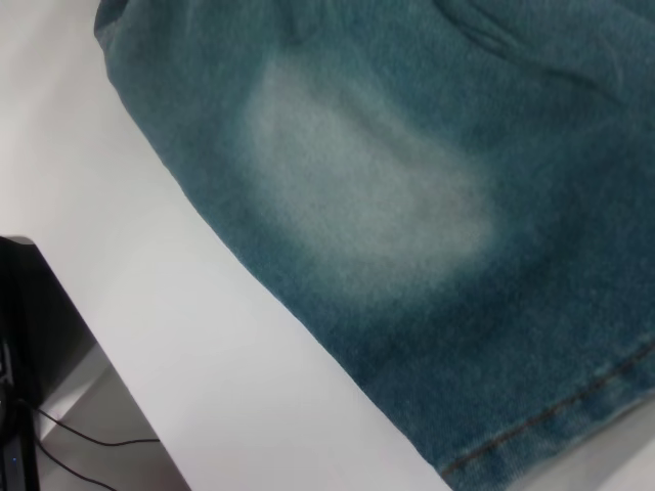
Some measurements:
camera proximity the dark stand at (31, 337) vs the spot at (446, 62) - the spot at (446, 62)
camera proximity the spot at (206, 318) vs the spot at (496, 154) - the spot at (496, 154)
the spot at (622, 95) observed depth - 266 mm
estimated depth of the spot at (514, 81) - 291 mm
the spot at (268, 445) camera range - 291 mm
